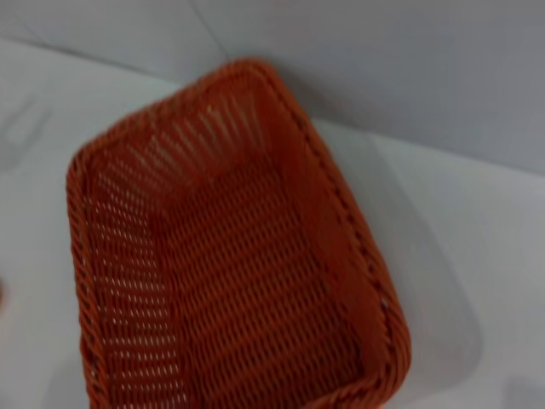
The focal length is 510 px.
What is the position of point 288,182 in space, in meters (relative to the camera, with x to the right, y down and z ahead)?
(0.009, -0.020, 0.454)

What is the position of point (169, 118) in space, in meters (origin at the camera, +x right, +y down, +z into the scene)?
(-0.093, -0.075, 0.444)

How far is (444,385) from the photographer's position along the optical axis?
1.130 ft

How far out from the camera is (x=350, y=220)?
342mm

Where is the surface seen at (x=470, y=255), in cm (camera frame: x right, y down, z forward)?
(13.8, 3.6, 37.3)

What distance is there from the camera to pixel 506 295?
35.4 centimetres

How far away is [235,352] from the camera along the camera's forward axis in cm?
41.0

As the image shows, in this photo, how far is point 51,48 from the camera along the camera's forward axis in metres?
0.71

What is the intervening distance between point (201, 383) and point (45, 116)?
429 mm

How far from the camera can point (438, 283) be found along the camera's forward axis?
14.69 inches

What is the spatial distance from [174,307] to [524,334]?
0.27 metres

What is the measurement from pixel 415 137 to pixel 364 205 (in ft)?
0.23

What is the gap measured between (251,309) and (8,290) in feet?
0.97

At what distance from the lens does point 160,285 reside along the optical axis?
1.504 feet

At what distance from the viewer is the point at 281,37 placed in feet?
1.26

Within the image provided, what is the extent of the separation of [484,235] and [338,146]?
0.484 feet

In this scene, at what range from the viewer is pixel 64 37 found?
0.63 m

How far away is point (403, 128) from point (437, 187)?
0.06 metres

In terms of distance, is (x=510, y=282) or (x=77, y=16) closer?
(x=510, y=282)

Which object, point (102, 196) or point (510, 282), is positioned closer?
point (510, 282)

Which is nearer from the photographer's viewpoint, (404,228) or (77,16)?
(404,228)
